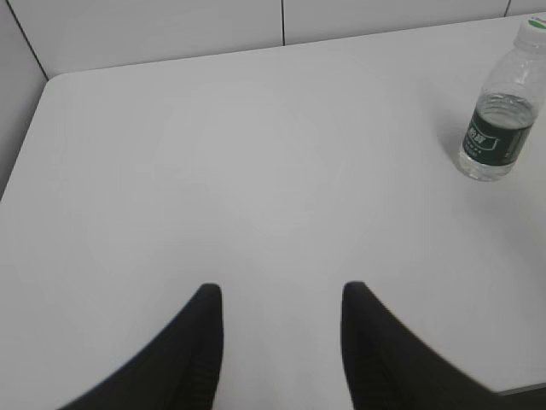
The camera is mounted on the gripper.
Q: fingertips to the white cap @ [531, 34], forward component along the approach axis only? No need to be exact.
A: roughly 30 cm
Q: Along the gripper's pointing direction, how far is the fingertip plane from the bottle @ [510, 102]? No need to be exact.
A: roughly 31 cm
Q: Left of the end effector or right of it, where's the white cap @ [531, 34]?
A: right
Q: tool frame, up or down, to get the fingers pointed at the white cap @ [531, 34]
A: up
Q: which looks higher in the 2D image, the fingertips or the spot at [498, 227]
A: the spot at [498, 227]
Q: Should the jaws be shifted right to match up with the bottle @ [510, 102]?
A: yes
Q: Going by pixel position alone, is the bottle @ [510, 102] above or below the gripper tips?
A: above
